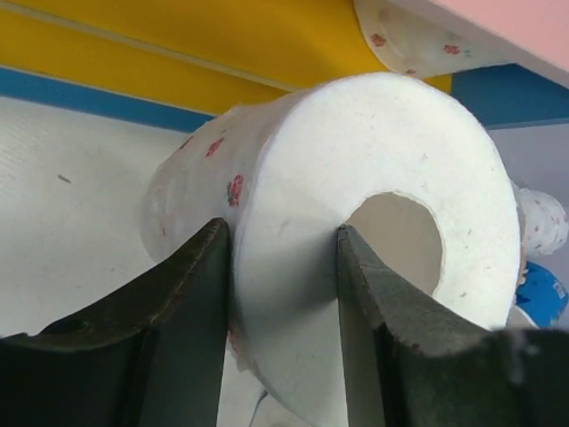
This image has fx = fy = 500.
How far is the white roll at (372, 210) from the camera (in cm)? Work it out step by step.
Real span ≈ 9.3 cm
Edge pixels: (231, 313), (483, 131)
Span in the image = sqrt((483 - 231)^2 + (313 - 131)^2) = 311 px
Distance from the camera = focal length * real span / span in the image = 500 * 9.3 / 311 = 15.0 cm
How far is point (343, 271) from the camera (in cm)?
12.1
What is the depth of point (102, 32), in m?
0.234
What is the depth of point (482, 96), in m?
0.347
